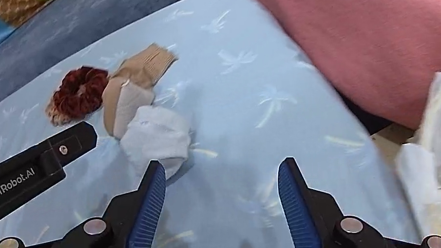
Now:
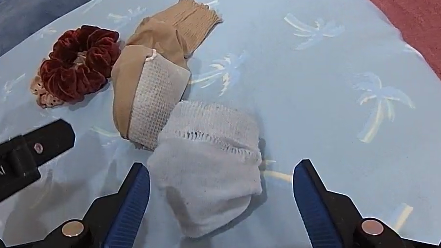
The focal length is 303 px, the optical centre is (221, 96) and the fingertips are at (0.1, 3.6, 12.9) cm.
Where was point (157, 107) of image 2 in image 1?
[130, 116]
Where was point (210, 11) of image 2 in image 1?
[168, 52]
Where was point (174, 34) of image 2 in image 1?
[142, 70]
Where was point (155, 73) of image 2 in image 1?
[127, 94]
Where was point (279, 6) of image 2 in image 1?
[216, 45]
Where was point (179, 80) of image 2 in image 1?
[145, 99]
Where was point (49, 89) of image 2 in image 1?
[60, 111]
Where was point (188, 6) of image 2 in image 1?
[154, 50]
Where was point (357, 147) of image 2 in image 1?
[254, 131]
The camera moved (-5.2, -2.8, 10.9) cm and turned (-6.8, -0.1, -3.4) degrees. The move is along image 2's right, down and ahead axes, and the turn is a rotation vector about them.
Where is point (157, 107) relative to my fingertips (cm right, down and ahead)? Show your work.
In image 1: (130, 116)
Lens distortion: small
With the camera's turn undone = (130, 116) rotated by (6.8, 0.1, 3.4) degrees = (131, 75)
Parallax in y = 75 - 107 = -32 px
Pixels from centre = 75 - 96 = -21 px
Depth = (focal length · move down - pixels from centre · move ahead) / parallax = (303 · (-2.8) - (-21) · 10.9) / (-32) = (-848.4 - (-228.9)) / (-32) = -619.5 / (-32) = 19.4 cm
Right of the camera = (x - centre x) · depth / focal length = (157 - 221) · 19.4 / 303 = -4.1 cm
Down from the camera = (y - centre y) · depth / focal length = (107 - 96) · 19.4 / 303 = 0.7 cm
From the fingertips = (right, down, depth) - fingertips = (-4.1, 0.7, 19.4) - (0.1, 3.6, 12.9) = (-4.2, -2.9, 6.5) cm
Between the fingers? no
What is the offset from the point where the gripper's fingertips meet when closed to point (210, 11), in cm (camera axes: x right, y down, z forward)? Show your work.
In image 1: (168, 52)
Lens distortion: small
With the camera's turn undone = (168, 52) rotated by (6.8, 0.1, 3.4) degrees = (171, 11)
Parallax in x = 171 - 210 = -39 px
Pixels from centre = 171 - 221 = -50 px
Depth = (focal length · move right - pixels from centre · move ahead) / parallax = (303 · (-5.2) - (-50) · 10.9) / (-39) = (-1575.6 - (-545)) / (-39) = -1030.6 / (-39) = 26.4 cm
Right of the camera ≈ -1.0 cm
Down from the camera ≈ -7.6 cm
From the fingertips = (right, down, depth) - fingertips = (-1.0, -7.6, 26.4) - (0.1, 3.6, 12.9) = (-1.1, -11.2, 13.5) cm
Between the fingers? no
